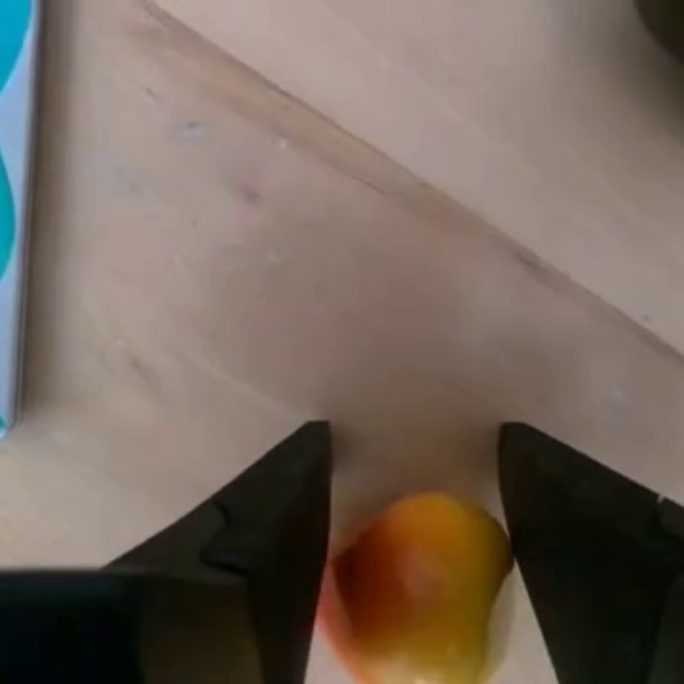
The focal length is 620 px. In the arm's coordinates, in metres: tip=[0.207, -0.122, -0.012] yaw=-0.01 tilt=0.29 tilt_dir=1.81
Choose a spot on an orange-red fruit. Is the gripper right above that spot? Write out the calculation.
Orange-red fruit: at (415, 608)
Going straight down, the gripper lands at: (419, 454)
Error right in the image ≈ -0.001 m
Error up in the image ≈ -0.019 m
Image right, in the arm's axes = (cos(yaw), sin(yaw)) = (cos(-0.01), sin(-0.01)) = (1.000, -0.010)
Image up, in the arm's axes = (-sin(yaw), cos(yaw)) = (0.010, 1.000)
Move = error right · image right + error up · image up = -0.001 · (1.000, -0.010) + (-0.019) · (0.010, 1.000) = (-0.001, -0.019) m
Goal = tip + move = (0.207, -0.122) + (-0.001, -0.019) = (0.206, -0.141) m
Distance to move = √((-0.001)² + (-0.019)²) = 0.019 m
Lined up (within 0.02 m)? 0.019 < 0.02, so yes
